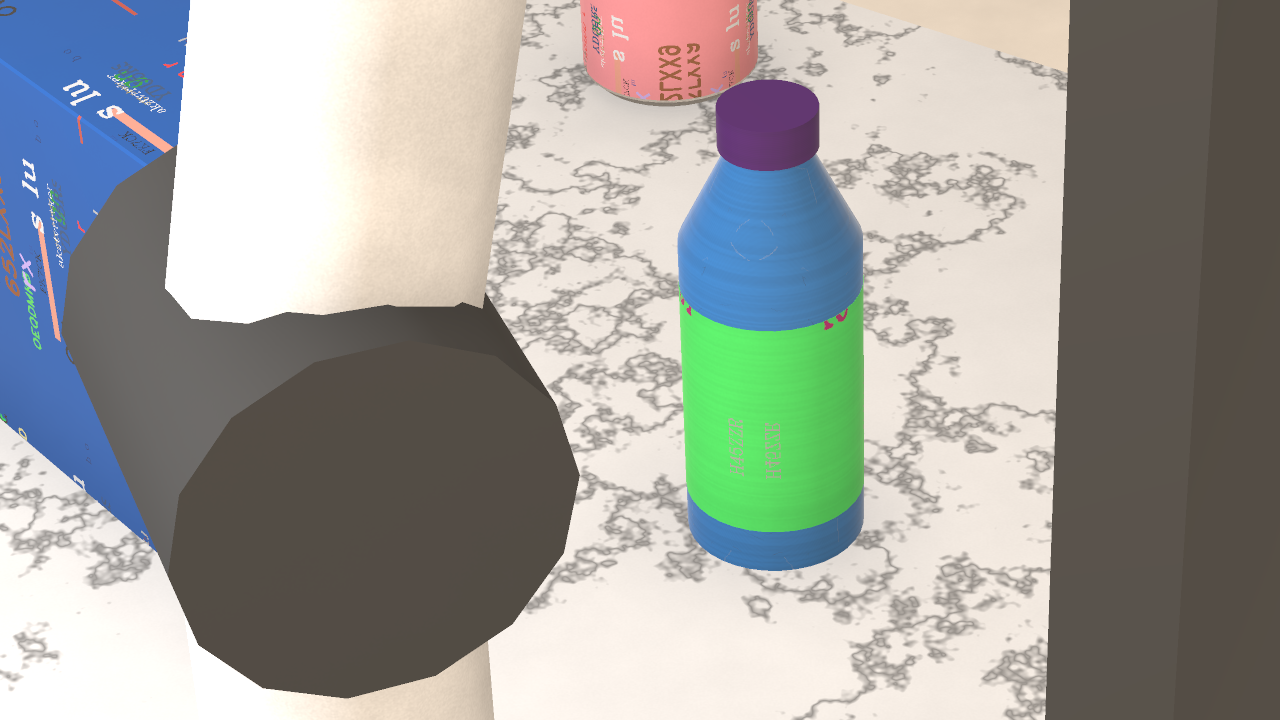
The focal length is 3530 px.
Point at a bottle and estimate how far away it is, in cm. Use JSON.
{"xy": [772, 340], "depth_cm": 103.4}
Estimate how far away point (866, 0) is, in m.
3.007
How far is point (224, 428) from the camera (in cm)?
77.6
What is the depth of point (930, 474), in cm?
112.1
